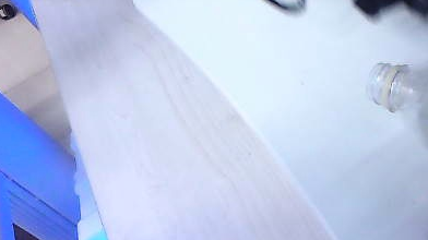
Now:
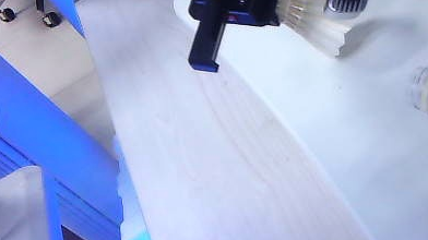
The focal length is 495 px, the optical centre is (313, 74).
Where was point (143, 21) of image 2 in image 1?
[101, 14]
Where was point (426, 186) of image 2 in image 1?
[385, 180]
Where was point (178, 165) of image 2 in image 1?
[136, 162]
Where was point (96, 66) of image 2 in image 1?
[51, 60]
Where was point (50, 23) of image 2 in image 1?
[5, 15]
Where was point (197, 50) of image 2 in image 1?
moved
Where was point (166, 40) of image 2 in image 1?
[125, 34]
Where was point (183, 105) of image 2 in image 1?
[143, 100]
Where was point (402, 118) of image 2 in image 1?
[362, 113]
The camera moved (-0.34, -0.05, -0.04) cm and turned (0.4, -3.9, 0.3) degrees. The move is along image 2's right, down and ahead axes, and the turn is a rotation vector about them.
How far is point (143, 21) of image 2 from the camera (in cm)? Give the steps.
Same point in image 1: (101, 14)
Lens distortion: small
With the camera's turn undone = (101, 14) rotated by (-0.4, 3.9, -0.3) degrees = (140, 20)
Shift in x = 140 - 143 = -3 px, too small to triangulate
Depth ≈ 67.2 cm
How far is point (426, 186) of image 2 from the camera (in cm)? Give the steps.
Same point in image 1: (385, 180)
Lens distortion: small
With the camera's turn undone = (385, 180) rotated by (-0.4, 3.9, -0.3) degrees = (421, 184)
Shift in x = 421 - 426 = -5 px, too small to triangulate
Depth ≈ 32.4 cm
